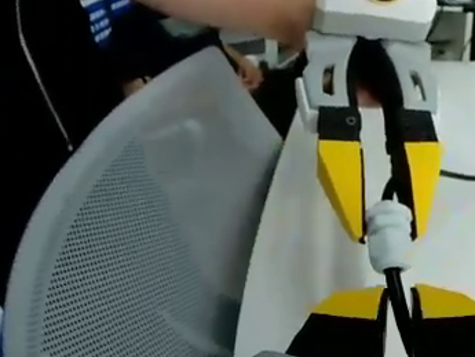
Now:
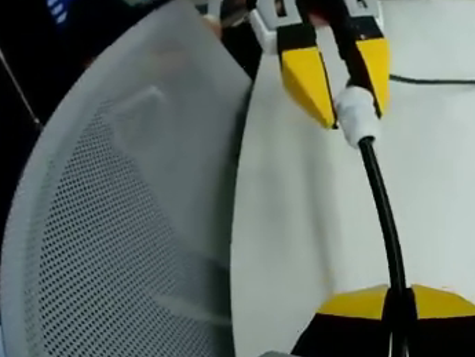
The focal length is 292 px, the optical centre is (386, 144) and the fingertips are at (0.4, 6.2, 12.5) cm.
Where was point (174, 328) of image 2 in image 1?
[177, 350]
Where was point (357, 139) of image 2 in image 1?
[383, 267]
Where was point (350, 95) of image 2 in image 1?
[386, 209]
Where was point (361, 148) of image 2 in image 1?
[386, 274]
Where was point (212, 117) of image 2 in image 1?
[240, 168]
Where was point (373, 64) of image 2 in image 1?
[420, 173]
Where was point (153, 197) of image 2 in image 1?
[174, 227]
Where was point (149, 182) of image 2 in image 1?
[172, 212]
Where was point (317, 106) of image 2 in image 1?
[346, 217]
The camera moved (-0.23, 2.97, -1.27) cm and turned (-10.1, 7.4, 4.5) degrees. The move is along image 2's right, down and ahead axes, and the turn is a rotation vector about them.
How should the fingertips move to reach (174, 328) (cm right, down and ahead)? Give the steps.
In image 1: (177, 350)
Lens distortion: too large to triangulate
Depth ≈ 14.0 cm
Right of the camera ≈ -15.8 cm
Down from the camera ≈ 13.7 cm
Offset = (right, down, depth) - fingertips = (-15.8, 13.7, 14.0) - (0.4, 6.2, 12.5) = (-16.2, 7.5, 1.5) cm
Would the fingertips close on that exact spot? no
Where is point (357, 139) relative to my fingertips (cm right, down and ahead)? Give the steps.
In image 1: (383, 267)
Lens distortion: small
Without the rotation = (383, 267) rotated by (10.1, -7.4, -4.5) degrees = (353, 212)
Shift in y = 212 - 139 = 73 px
Pixels from centre = 212 - 144 = 68 px
Depth = (focal length × move down - pixels from centre × move ahead) / shift = (292 × 2.97 - 68 × (-1.27)) / 73 = (867.24 - (-86.36)) / 73 = 953.6 / 73 = 13.1 cm
Right of the camera = (x - centre x) × depth / focal length = (357 - 386) × 13.1 / 292 = -1.3 cm
Down from the camera = (y - centre y) × depth / focal length = (139 - 144) × 13.1 / 292 = -0.2 cm
Offset = (right, down, depth) - fingertips = (-1.3, -0.2, 13.1) - (0.4, 6.2, 12.5) = (-1.7, -6.4, 0.6) cm
Would the fingertips close on that exact spot? no
